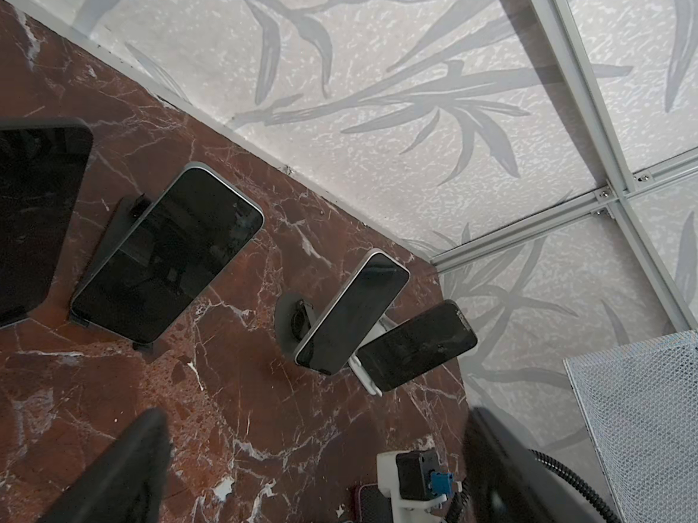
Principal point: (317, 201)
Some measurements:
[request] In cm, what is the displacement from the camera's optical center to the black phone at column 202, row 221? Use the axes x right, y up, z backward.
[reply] (-8.2, -1.2, -28.5)
